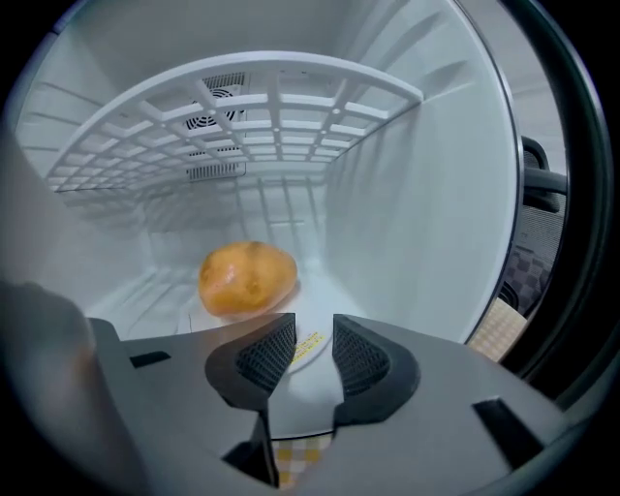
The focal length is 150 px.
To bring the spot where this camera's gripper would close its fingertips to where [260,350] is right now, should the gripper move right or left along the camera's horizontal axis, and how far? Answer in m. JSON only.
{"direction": "left", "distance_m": 0.020}

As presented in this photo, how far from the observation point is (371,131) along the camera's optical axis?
8.8 cm

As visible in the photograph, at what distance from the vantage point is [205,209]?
0.634 feet

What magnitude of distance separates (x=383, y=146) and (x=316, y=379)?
0.524 feet

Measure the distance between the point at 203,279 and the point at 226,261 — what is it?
3.4 cm

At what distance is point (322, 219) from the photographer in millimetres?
225

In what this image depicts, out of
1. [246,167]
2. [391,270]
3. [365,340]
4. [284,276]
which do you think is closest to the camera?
[365,340]

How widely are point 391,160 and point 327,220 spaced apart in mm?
136

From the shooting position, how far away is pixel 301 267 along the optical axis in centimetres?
22.8

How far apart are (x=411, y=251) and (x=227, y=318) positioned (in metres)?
0.16

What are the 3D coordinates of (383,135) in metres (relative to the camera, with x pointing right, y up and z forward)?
(0.048, 0.074, 0.080)

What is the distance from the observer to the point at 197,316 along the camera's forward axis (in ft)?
0.41

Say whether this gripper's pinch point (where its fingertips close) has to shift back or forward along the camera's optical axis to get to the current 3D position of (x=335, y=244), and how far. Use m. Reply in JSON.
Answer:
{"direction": "forward", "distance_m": 0.081}

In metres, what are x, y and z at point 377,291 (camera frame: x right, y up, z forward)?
(0.051, -0.037, 0.106)

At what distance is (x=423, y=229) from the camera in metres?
0.06

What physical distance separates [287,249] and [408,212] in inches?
7.25

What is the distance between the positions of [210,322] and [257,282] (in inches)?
3.40

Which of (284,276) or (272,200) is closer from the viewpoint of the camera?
(284,276)

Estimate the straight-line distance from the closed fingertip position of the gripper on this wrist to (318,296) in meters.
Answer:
0.05

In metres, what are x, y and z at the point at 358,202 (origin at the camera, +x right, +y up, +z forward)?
(0.042, 0.036, 0.125)

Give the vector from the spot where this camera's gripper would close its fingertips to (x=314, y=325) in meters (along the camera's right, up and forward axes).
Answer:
(0.009, -0.018, 0.009)

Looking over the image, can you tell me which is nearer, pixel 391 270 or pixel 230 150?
pixel 391 270

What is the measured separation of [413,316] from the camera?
0.231 ft

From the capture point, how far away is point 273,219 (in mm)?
215

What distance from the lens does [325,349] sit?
0.10 meters

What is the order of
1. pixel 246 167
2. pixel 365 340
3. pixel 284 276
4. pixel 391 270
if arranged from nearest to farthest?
pixel 365 340 → pixel 391 270 → pixel 284 276 → pixel 246 167
